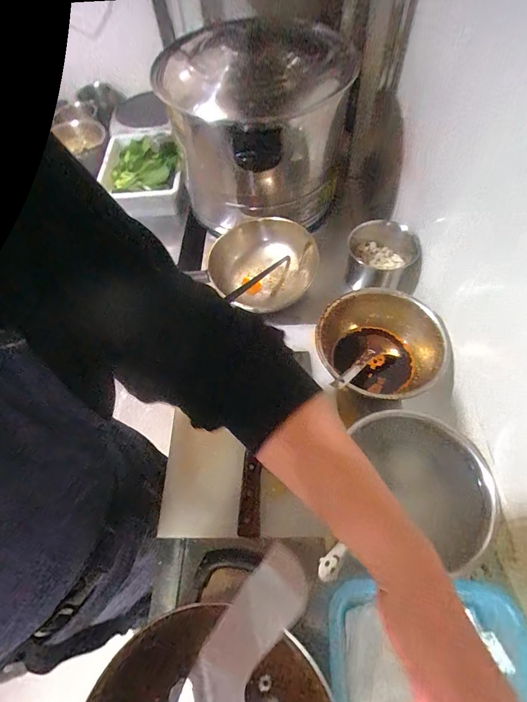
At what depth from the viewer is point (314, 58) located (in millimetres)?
678

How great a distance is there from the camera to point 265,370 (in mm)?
355

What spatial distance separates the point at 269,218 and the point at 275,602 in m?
0.701

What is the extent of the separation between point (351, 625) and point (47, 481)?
41.8cm

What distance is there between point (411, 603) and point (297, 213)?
76.9cm

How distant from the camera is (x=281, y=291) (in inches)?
31.19

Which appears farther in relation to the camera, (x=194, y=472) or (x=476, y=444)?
(x=194, y=472)

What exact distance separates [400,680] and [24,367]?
549 mm

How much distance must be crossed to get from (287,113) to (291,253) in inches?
10.39

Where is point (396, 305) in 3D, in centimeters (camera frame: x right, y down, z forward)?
(24.3, -8.2, 65.1)

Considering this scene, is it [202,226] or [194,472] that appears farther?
[202,226]

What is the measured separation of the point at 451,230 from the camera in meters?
0.705

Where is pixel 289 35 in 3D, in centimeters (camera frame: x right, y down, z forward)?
(4.9, -59.4, 67.4)

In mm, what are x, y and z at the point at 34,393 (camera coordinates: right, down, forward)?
(-153, 29, 240)

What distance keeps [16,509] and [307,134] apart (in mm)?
792

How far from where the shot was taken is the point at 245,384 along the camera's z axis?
362mm

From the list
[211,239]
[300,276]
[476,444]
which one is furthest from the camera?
[211,239]

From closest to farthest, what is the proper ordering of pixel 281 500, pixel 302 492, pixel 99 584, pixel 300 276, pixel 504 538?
pixel 302 492 → pixel 99 584 → pixel 504 538 → pixel 281 500 → pixel 300 276

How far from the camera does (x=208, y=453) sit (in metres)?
0.564

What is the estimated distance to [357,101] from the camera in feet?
2.619

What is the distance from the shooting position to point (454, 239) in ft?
2.370

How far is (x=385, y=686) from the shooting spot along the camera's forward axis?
17.18 inches

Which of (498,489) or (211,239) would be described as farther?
(211,239)
